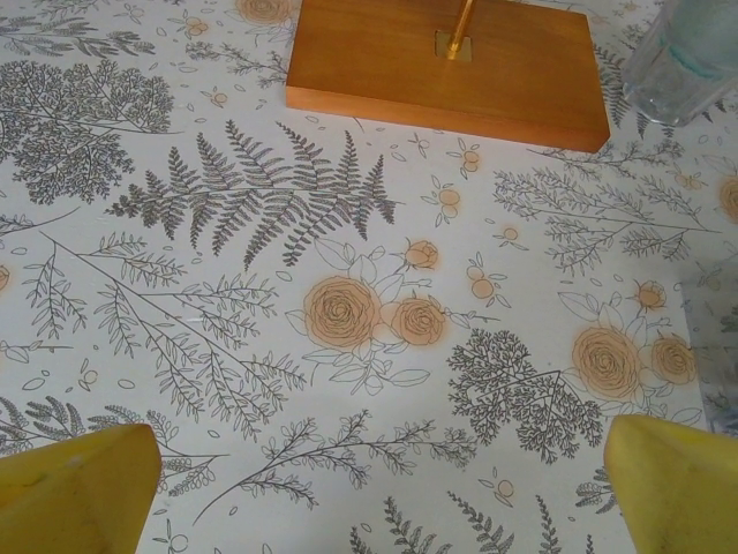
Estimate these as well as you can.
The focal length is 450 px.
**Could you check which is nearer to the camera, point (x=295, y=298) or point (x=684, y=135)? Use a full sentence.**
Out of point (x=295, y=298) and point (x=684, y=135), closest to the camera is point (x=295, y=298).

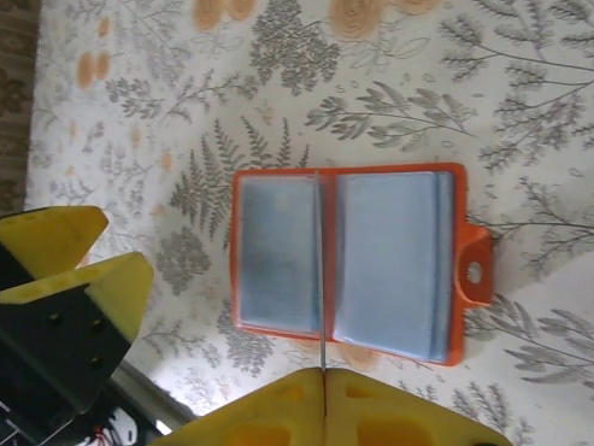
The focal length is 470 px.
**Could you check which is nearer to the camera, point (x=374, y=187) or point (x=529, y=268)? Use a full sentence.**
Out of point (x=374, y=187) and point (x=529, y=268), closest to the camera is point (x=529, y=268).

